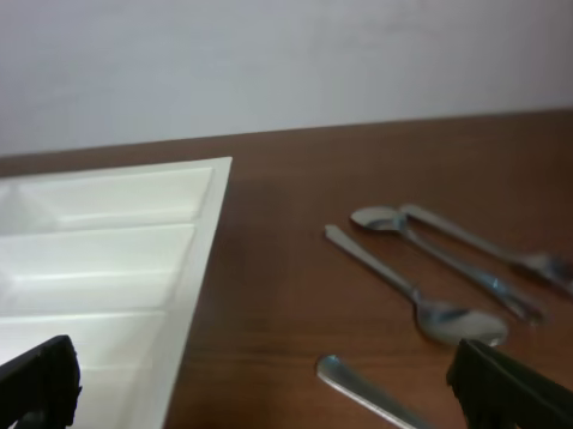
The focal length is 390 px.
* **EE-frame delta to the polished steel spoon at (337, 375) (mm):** right 49, down 137 and forward 122
